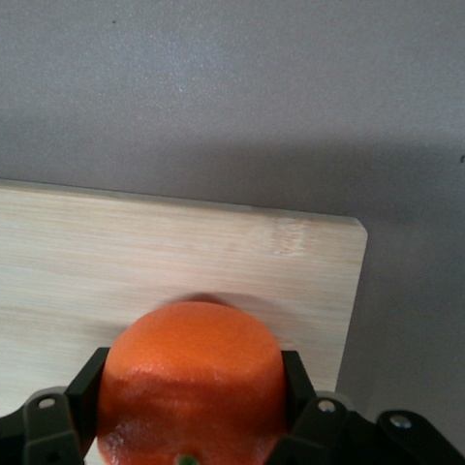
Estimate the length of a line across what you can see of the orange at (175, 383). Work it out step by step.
Actual span ≈ 6.3 cm
Opposite edges: (101, 383), (284, 383)
Apparent span = 284 - 101 = 183 px
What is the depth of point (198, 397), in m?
0.116
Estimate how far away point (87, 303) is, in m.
0.173
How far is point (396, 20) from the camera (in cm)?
14.1
